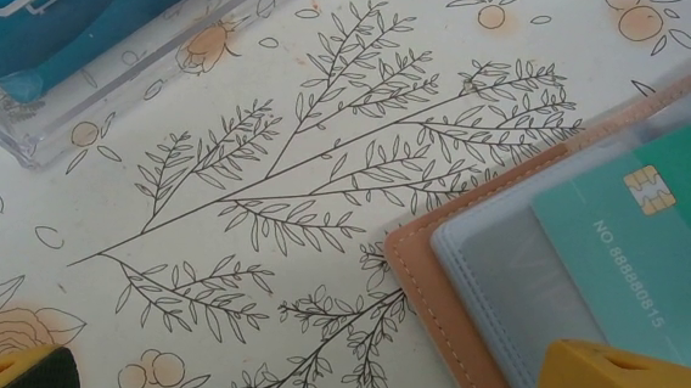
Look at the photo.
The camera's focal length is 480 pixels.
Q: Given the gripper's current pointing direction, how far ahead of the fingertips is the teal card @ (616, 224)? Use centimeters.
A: 3.4 centimeters
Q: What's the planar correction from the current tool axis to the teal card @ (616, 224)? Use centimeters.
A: Right 7.7 centimeters, then up 1.3 centimeters
